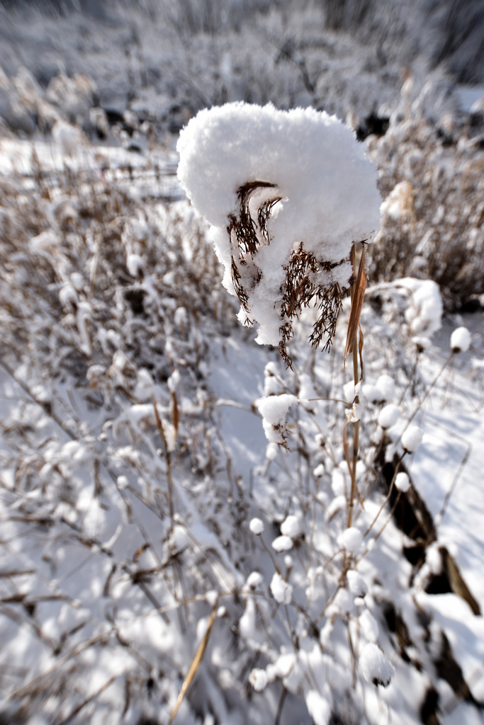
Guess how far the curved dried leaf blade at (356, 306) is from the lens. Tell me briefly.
Measured from the camera, the curved dried leaf blade at (356, 306) is 0.315 m away.
